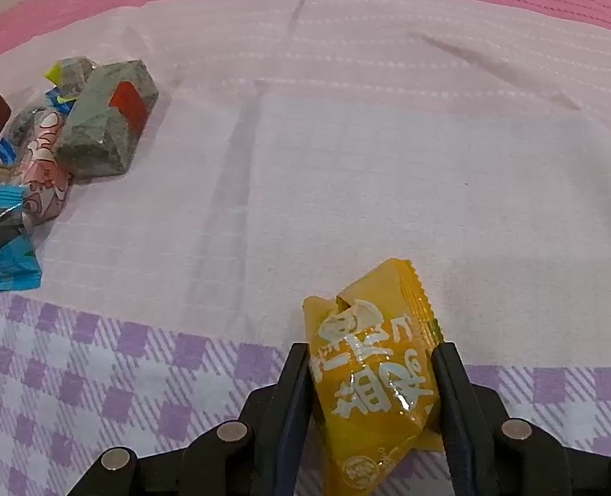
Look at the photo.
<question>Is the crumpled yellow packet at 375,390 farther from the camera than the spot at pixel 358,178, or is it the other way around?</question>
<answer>The spot at pixel 358,178</answer>
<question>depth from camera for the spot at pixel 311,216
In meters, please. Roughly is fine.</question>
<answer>0.15 m</answer>
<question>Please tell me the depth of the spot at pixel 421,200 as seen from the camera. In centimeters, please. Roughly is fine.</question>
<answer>15 cm</answer>
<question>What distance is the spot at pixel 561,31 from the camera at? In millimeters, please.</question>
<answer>196 mm</answer>
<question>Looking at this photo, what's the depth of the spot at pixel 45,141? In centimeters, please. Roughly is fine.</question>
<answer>16 cm</answer>
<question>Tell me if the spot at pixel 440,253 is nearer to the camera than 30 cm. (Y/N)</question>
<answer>Y</answer>
